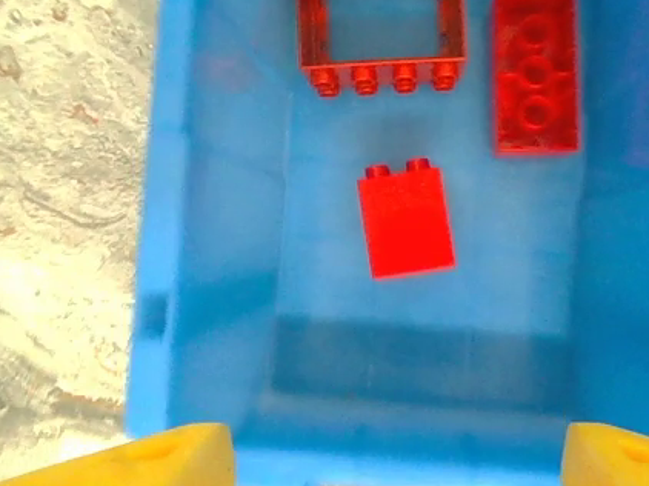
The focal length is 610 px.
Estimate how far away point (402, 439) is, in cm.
22.4
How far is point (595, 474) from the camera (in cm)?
7.9
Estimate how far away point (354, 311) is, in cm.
25.8
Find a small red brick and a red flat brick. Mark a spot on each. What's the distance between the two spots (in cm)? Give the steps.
Small red brick: pixel (408, 219), depth ~ 22.5 cm
Red flat brick: pixel (534, 68), depth ~ 23.6 cm
Difference across the image ~ 7.7 cm
Depth difference = 23.6 - 22.5 = 1.1 cm
Total distance = sqrt(difference across the image**2 + depth difference**2) = sqrt(7.7**2 + 1.1**2) = 7.8 cm
